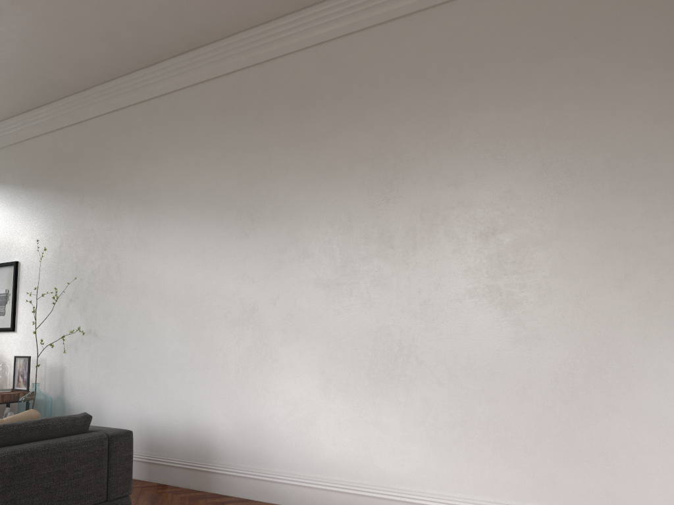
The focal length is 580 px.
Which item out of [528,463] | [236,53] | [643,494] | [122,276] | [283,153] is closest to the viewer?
[643,494]

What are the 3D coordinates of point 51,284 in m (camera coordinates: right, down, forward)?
(-3.14, 0.21, 6.41)

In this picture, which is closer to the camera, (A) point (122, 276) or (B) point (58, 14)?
(B) point (58, 14)

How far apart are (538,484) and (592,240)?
1.52 meters

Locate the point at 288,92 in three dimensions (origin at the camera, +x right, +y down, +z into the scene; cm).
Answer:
(-40, -145, 488)

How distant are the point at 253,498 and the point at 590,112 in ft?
12.3

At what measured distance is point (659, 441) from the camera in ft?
10.6

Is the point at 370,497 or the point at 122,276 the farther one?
the point at 122,276

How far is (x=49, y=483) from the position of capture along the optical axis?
362 cm

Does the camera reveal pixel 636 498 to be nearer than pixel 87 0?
Yes

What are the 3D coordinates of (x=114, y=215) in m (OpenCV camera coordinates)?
(-2.26, -0.51, 5.94)

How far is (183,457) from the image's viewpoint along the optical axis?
5126 mm

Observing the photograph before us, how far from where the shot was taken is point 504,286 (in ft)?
12.4

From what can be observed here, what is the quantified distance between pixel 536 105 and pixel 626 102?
53 centimetres

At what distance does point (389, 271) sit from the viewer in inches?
166

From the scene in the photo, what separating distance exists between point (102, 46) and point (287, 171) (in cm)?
227

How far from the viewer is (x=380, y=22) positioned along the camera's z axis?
444 centimetres

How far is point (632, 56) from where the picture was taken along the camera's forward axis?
349 centimetres

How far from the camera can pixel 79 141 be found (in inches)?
251

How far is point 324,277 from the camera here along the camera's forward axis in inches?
178

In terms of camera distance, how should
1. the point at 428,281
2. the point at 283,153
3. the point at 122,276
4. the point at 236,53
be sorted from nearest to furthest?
the point at 428,281
the point at 283,153
the point at 236,53
the point at 122,276

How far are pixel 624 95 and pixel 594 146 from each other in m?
0.34

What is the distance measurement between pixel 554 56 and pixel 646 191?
1056mm
